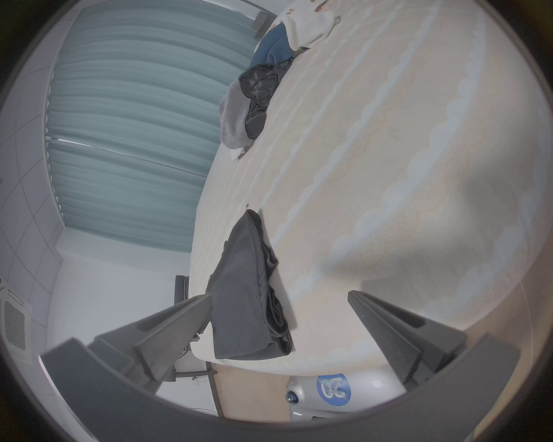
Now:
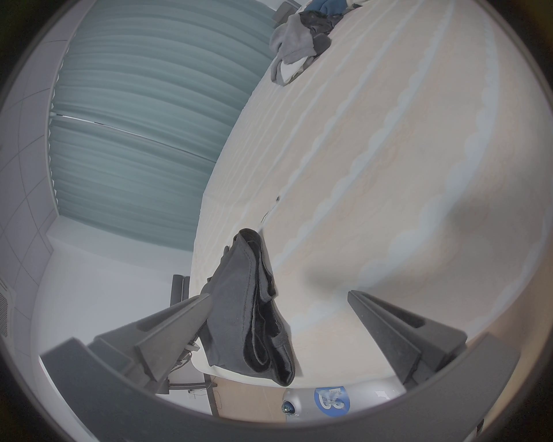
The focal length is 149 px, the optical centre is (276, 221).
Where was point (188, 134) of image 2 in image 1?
[179, 153]
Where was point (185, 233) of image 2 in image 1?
[184, 237]
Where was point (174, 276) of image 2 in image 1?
[177, 277]
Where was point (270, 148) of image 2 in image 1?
[221, 231]
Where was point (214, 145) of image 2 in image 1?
[204, 161]
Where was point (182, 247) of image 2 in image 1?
[182, 250]
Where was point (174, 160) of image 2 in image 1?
[168, 176]
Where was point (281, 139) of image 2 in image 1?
[224, 232]
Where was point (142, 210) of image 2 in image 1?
[143, 219]
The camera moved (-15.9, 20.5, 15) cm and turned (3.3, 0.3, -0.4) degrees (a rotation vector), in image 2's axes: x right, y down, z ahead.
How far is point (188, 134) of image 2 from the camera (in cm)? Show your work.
Match in image 1: (179, 153)
Lens distortion: too large to triangulate
Estimated depth ≈ 122.4 cm
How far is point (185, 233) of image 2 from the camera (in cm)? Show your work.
Match in image 1: (184, 237)
Lens distortion: too large to triangulate
Estimated depth ≈ 203.9 cm
